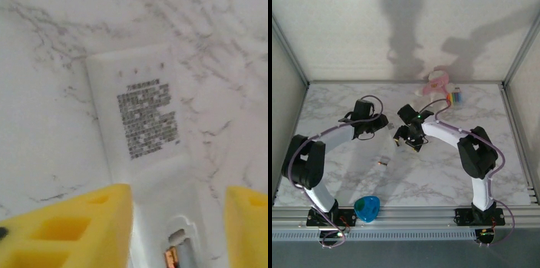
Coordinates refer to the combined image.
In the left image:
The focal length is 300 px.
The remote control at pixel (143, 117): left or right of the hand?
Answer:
left
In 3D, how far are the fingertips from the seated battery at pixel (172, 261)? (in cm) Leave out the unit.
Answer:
9.8
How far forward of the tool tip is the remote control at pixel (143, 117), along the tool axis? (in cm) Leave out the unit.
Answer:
6.8
